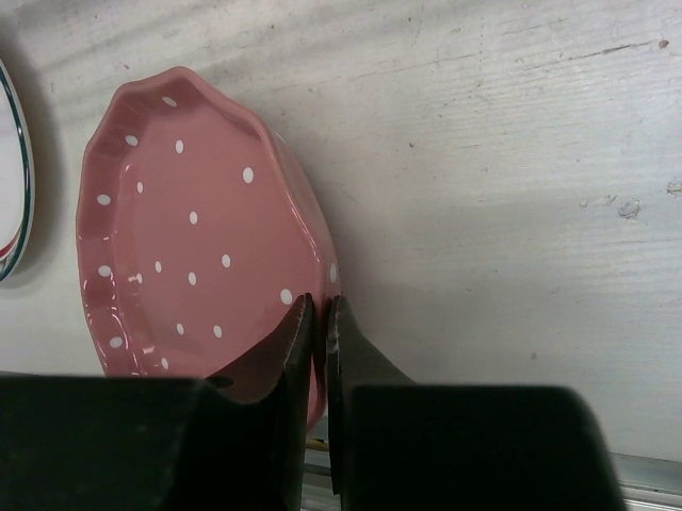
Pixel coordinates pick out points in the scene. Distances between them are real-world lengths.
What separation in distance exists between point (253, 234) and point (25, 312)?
0.27 metres

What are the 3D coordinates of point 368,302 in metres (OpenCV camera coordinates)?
(0.013, 0.020, 0.201)

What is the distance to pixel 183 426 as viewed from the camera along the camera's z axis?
0.113 feet

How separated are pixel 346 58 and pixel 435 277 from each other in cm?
10.3

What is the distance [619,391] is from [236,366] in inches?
6.15

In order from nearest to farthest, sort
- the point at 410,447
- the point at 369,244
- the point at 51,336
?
the point at 410,447 → the point at 369,244 → the point at 51,336

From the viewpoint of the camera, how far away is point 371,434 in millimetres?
31

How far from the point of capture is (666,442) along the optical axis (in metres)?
0.16

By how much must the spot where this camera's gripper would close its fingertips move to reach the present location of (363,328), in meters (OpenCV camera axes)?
(0.017, 0.016, 0.055)

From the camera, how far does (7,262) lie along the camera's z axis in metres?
0.28

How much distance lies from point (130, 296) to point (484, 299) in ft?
0.63

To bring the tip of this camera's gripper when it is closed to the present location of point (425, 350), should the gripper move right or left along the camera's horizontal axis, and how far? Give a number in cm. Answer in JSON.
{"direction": "right", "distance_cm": 4.5}

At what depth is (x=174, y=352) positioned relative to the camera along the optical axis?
0.738 feet

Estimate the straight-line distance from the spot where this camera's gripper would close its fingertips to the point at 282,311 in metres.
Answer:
0.03

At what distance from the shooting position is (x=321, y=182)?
0.648ft

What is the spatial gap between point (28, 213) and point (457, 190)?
0.848 feet

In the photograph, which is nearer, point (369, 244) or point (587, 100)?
point (587, 100)

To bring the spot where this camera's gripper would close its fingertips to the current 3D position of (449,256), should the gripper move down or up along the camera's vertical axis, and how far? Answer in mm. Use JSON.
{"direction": "up", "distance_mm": 19}

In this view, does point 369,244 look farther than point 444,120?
Yes

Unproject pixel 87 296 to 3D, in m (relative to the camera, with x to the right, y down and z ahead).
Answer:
(-0.145, 0.020, 0.236)

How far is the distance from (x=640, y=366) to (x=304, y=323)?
13.5cm

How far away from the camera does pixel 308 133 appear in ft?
0.64

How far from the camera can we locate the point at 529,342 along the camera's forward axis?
0.17 meters

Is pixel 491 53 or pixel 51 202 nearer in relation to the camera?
pixel 491 53

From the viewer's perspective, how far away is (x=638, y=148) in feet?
0.47

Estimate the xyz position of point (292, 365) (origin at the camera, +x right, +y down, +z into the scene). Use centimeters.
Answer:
(-1.0, 2.1, 8.5)

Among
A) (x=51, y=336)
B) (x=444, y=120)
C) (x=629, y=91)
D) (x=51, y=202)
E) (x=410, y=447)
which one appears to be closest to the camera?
(x=410, y=447)
